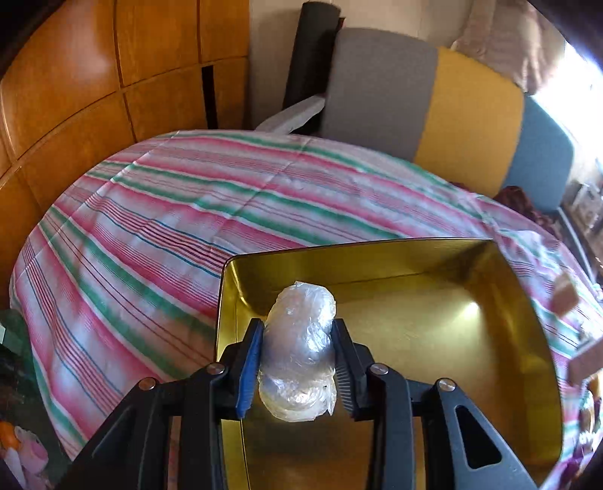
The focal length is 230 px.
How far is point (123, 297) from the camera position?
0.193m

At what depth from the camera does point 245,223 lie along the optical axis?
25.8 cm

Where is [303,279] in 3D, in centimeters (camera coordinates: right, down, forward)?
(0.6, 1.4, 19.3)

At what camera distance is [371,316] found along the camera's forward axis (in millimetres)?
192

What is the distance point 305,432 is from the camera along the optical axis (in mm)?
135

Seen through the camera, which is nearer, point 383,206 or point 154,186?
point 383,206

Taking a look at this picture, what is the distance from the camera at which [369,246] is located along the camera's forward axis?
17.7 cm

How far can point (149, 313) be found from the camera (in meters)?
0.186

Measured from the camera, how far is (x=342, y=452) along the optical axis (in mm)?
124

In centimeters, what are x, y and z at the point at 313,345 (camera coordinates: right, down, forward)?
(0.8, 3.8, 10.1)

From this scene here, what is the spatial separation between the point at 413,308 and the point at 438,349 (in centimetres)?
4.7

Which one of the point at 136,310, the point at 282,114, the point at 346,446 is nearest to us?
the point at 346,446

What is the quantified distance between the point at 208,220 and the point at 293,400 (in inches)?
8.89

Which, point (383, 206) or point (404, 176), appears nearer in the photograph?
point (383, 206)

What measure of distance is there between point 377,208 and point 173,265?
0.253 m

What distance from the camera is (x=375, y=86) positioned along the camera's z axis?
60.9 cm

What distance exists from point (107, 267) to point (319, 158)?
0.344m
